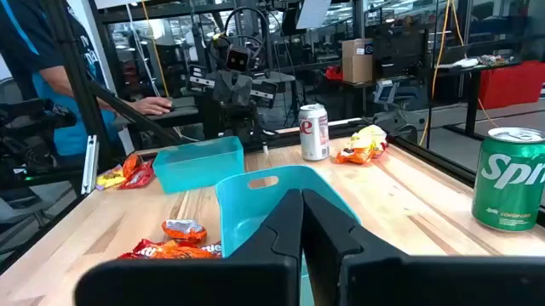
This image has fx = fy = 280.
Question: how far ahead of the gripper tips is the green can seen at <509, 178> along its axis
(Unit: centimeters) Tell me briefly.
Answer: Something like 19.2 cm.

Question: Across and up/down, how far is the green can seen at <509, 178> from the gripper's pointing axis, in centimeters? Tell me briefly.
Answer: Shift 25.9 cm right and 8.4 cm down.

